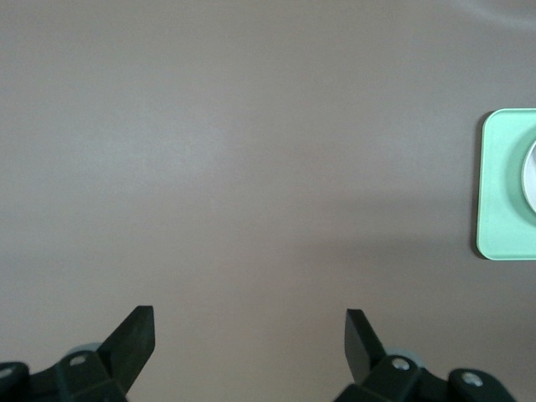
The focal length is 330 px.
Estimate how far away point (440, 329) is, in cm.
59.6
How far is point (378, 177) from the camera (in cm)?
57.2
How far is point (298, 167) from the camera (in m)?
0.570
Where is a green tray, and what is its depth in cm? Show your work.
Pixel: (507, 219)
Opposite edges: (506, 109), (506, 259)
Size in the image = 259 - 109 = 150 px
True size ≈ 26.6 cm
Distance from the camera = focal length · true size / size in the image = 330 · 26.6 / 150 = 58.5 cm
